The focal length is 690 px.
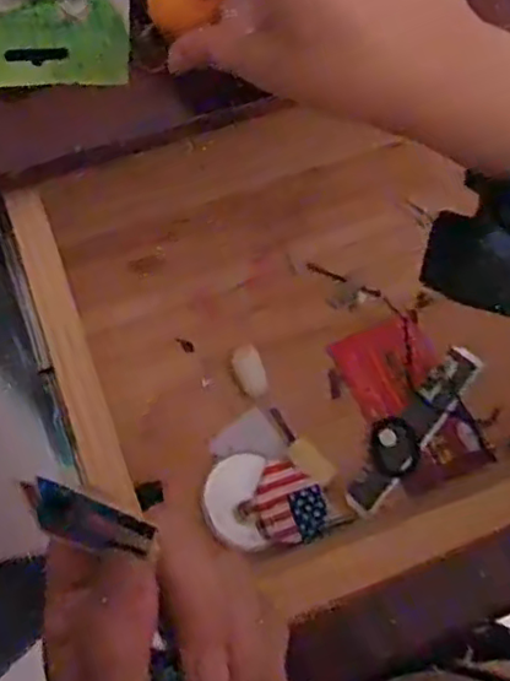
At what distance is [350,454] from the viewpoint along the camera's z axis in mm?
391

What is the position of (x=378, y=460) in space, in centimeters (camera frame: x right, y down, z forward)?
(6.3, 6.2, 39.3)

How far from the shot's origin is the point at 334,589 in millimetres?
362

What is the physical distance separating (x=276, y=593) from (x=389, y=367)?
13.5 cm

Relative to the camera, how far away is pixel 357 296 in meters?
0.42

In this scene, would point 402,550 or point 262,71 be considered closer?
point 262,71

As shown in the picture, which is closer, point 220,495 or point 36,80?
point 36,80

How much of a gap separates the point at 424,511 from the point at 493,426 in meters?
0.06

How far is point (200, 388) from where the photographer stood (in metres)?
0.39

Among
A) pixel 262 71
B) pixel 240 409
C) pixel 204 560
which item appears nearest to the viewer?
pixel 262 71

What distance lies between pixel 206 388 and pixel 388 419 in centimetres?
10.0

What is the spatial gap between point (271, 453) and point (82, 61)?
0.22 meters

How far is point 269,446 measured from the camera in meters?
0.38

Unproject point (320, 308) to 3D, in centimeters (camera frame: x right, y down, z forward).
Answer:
(3.7, -1.9, 40.9)

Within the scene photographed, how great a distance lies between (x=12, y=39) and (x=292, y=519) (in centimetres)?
26.7

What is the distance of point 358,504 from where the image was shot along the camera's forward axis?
1.258ft

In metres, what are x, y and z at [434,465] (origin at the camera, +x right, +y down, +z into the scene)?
(0.093, 0.064, 0.399)

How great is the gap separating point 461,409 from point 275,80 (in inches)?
8.54

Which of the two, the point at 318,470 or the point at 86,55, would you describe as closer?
the point at 86,55

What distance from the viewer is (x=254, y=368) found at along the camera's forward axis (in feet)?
1.28

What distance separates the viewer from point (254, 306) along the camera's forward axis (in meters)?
0.40

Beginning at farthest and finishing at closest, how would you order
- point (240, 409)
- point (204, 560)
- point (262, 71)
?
point (240, 409) → point (204, 560) → point (262, 71)

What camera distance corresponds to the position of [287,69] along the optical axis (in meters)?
0.28
